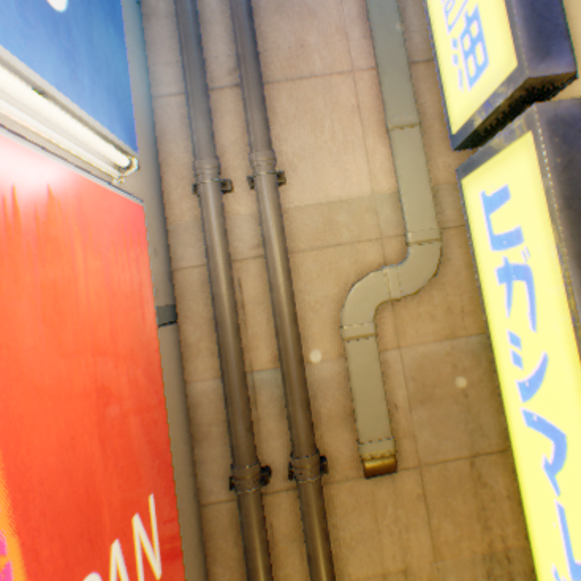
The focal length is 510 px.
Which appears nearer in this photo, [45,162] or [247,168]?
[45,162]

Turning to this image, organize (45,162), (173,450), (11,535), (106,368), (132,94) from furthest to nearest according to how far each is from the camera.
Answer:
1. (173,450)
2. (132,94)
3. (106,368)
4. (45,162)
5. (11,535)

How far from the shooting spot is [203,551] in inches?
182

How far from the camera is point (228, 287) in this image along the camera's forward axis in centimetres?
435

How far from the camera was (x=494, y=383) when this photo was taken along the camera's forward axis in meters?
4.61

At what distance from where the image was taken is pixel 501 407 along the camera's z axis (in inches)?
173

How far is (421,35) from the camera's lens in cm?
460

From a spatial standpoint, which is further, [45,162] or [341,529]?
[341,529]

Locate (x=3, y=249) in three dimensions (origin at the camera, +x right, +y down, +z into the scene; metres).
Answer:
(-1.09, -0.17, 2.03)

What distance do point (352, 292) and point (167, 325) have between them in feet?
5.25

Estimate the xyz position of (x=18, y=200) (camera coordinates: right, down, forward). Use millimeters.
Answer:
(-1115, -389, 2158)

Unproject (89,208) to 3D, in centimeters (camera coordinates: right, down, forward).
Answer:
(-110, -47, 286)

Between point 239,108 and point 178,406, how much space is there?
8.87ft

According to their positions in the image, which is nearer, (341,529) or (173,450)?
(173,450)

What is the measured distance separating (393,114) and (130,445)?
343 centimetres

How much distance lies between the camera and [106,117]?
10.7 feet

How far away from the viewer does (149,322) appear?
3676 millimetres

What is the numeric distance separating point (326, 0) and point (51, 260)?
3.80m

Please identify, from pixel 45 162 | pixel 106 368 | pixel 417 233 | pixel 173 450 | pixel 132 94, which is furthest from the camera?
pixel 417 233

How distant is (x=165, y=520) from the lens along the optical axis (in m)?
3.56

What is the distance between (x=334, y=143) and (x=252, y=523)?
3.30m

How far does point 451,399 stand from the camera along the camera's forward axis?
4.63 m

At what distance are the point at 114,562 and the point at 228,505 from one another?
6.77 ft
